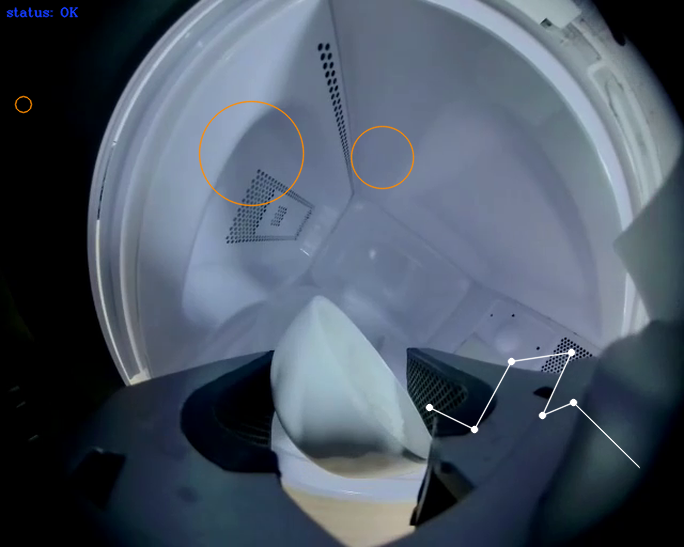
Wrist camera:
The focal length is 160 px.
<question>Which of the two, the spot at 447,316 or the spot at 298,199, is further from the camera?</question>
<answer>spot at 447,316</answer>
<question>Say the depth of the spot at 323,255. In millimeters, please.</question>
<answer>282</answer>
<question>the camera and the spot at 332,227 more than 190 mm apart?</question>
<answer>Yep.</answer>
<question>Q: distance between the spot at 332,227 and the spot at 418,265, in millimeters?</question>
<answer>165</answer>
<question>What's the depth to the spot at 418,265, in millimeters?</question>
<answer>274</answer>
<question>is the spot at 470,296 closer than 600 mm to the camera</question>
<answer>Yep.</answer>
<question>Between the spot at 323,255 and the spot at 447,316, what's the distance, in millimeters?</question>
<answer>261</answer>
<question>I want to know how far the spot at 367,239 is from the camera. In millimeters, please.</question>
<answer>274</answer>
